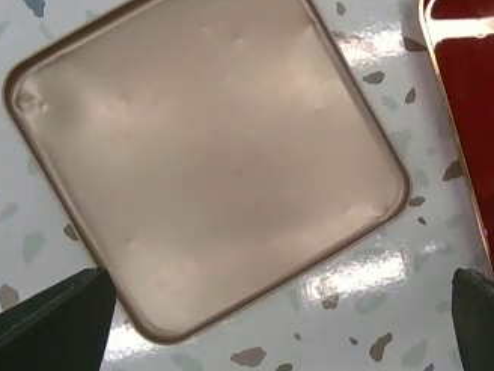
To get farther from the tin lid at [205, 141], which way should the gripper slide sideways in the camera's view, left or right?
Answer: Right.
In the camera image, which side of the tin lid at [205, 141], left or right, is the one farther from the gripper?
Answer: Left.
